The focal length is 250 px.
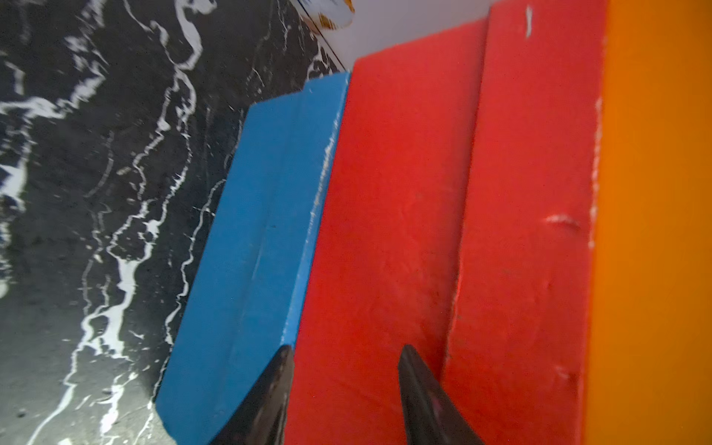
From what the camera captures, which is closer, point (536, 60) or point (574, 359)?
point (574, 359)

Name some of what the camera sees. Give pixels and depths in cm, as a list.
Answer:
- red box (385, 230): 12.6 cm

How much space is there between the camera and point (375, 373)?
0.365 feet

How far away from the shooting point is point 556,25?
0.10 meters

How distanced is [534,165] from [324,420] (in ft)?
0.46

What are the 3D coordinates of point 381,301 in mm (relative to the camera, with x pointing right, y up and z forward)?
(15, -37, 118)

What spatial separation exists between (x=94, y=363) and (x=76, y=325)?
0.091 ft

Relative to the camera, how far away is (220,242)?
19.9 centimetres

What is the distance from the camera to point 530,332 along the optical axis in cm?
8.5

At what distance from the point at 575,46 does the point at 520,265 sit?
3.29 inches

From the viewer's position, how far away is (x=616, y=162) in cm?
8.3

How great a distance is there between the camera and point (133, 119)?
0.17 meters

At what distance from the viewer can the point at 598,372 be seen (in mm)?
75

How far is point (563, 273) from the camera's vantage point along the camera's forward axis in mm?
84

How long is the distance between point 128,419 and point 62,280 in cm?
10.7

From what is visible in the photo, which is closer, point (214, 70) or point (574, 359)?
point (574, 359)

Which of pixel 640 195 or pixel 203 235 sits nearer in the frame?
pixel 640 195

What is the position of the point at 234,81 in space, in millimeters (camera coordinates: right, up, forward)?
(-100, 113, 219)
